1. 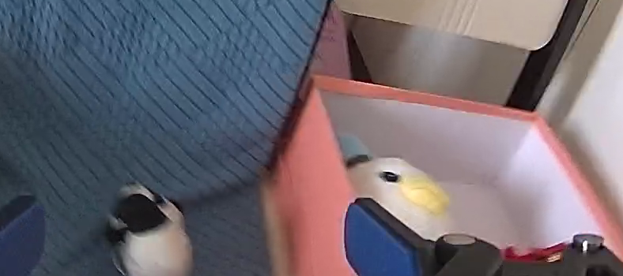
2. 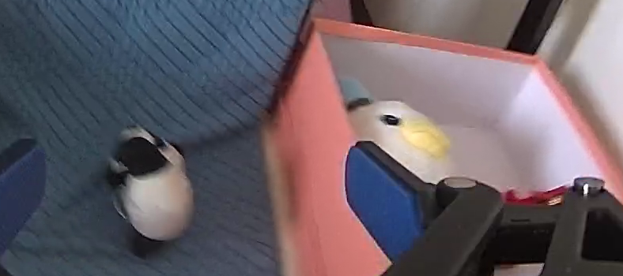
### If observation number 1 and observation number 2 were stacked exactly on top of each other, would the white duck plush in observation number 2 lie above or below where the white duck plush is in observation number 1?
above

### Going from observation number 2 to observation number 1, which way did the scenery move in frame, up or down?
down

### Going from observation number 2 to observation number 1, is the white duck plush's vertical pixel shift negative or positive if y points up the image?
negative

